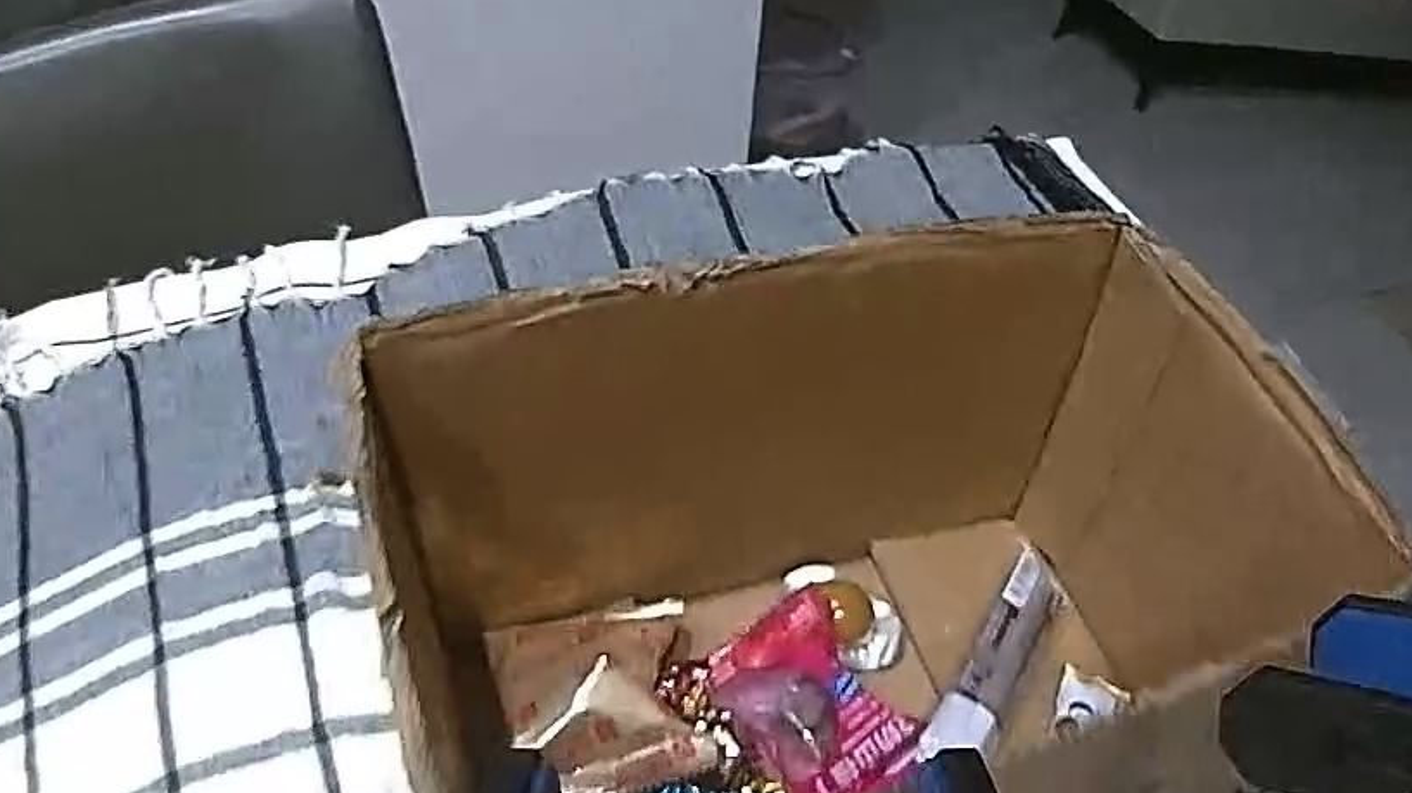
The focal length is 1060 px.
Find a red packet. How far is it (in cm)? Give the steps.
Location: (823, 733)
Edges: (754, 748), (855, 676)
Size in the image = √((855 - 754)² + (748 - 676)²) = 124 px
Actual size ≈ 4.1 cm
Depth = focal length · actual size / size in the image = 1060 · 4.1 / 124 = 35.0 cm
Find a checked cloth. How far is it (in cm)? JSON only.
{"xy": [83, 764], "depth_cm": 32.0}
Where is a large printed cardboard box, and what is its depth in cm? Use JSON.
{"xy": [909, 405], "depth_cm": 33.4}
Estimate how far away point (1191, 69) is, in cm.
226.5
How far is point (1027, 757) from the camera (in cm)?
18.7
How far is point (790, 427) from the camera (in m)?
0.325
